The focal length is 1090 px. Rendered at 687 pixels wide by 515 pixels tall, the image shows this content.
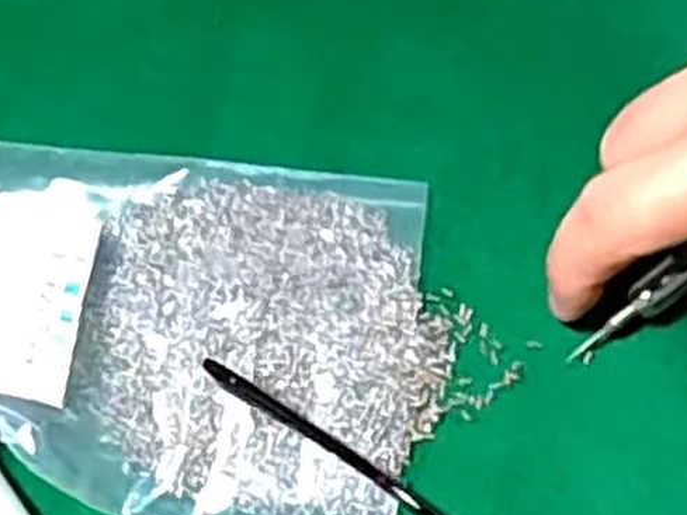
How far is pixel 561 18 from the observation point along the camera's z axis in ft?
1.00

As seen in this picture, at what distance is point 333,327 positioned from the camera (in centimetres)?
26.6

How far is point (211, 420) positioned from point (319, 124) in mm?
86

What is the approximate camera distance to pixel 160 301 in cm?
27.0

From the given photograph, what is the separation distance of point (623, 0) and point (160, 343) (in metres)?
0.16

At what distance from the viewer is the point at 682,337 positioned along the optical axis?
263 millimetres

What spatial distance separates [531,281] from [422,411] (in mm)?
44

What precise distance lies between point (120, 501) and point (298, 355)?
5.3 centimetres

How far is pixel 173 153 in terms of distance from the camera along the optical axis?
286mm

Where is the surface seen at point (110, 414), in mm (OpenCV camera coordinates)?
(-56, 37, 259)

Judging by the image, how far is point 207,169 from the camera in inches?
11.16

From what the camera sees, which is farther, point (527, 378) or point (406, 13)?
point (406, 13)

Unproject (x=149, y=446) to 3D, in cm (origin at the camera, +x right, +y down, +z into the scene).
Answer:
(-4.6, 4.5, 25.6)

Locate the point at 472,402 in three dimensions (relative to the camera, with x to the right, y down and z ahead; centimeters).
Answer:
(3.1, 3.4, 26.1)

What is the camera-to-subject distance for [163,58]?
0.30 m

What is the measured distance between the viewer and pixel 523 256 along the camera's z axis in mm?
275

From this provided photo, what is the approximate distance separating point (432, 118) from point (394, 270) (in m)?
0.05

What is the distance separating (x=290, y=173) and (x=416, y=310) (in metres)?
0.05

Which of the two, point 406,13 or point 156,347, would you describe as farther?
point 406,13

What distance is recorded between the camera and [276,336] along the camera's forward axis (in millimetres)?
264
